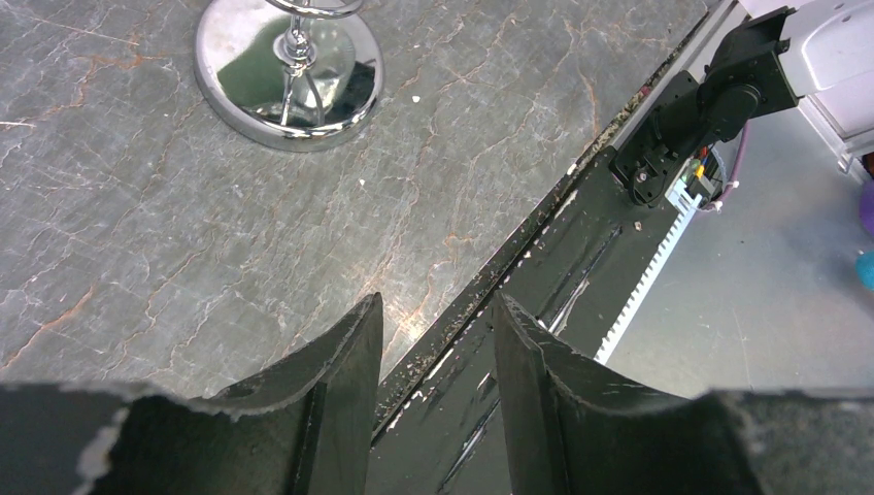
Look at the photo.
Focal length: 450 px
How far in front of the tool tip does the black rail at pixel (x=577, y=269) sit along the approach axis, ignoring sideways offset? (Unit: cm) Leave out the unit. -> 17.7
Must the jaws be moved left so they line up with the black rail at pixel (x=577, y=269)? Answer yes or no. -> No.
